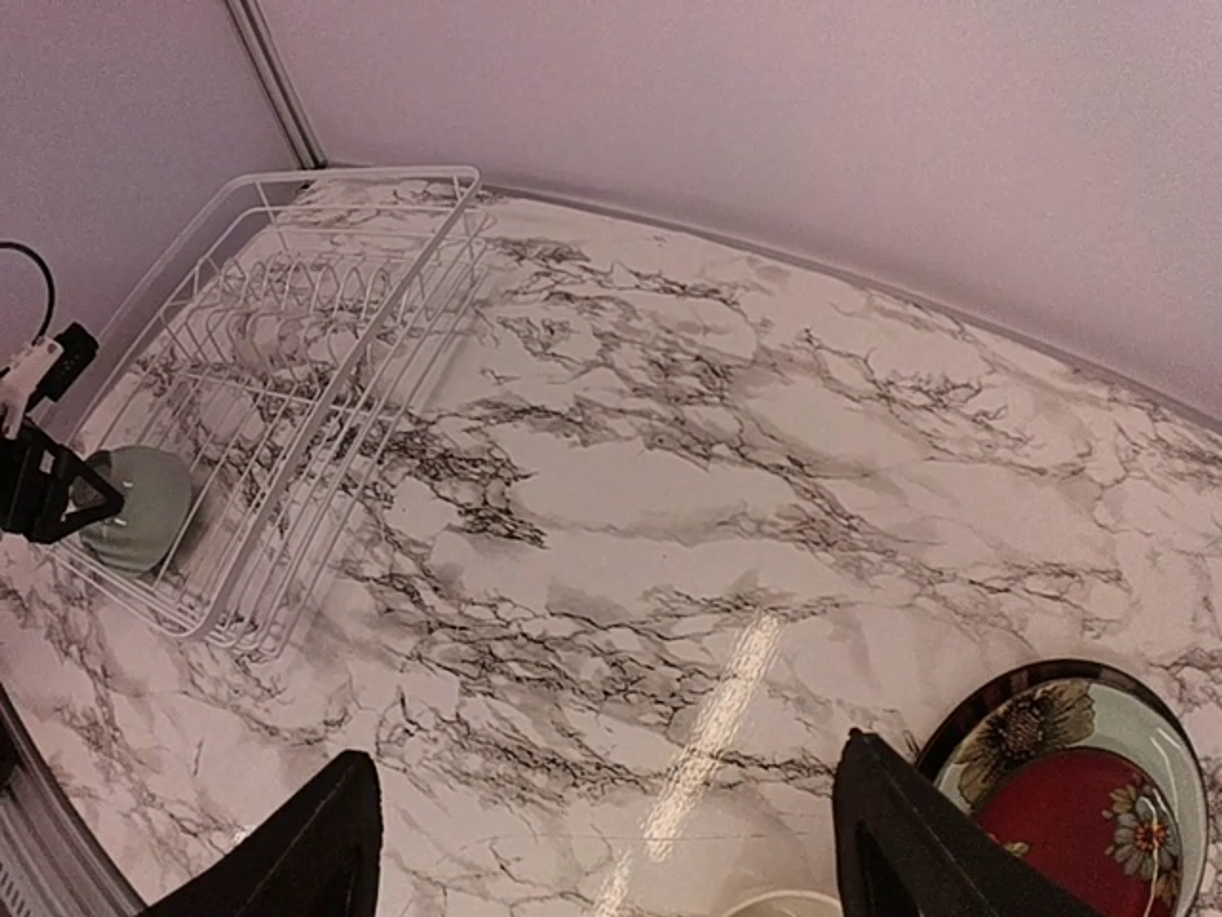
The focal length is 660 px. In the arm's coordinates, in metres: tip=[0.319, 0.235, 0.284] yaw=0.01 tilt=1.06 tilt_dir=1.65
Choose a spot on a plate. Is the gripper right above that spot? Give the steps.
Plate: pixel (1045, 707)
Where the gripper would land: (665, 828)
Error right in the picture ≈ 0.223 m
Error up in the picture ≈ 0.033 m
Picture right, in the arm's axes = (cos(yaw), sin(yaw)) = (cos(0.01), sin(0.01)) = (1.000, 0.010)
Picture up, in the arm's axes = (-sin(yaw), cos(yaw)) = (-0.010, 1.000)
Move = error right · picture right + error up · picture up = 0.223 · (1.000, 0.010) + 0.033 · (-0.010, 1.000) = (0.223, 0.035) m
New position = tip + move = (0.319, 0.235) + (0.223, 0.035) = (0.542, 0.270) m
Distance to move = √(0.223² + 0.035²) = 0.226 m
Lined up (within 0.02 m)? 0.226 ≥ 0.02, so no
